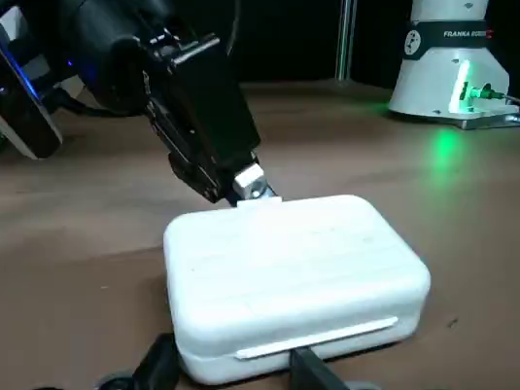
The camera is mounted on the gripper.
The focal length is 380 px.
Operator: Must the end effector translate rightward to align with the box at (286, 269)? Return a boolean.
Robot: True
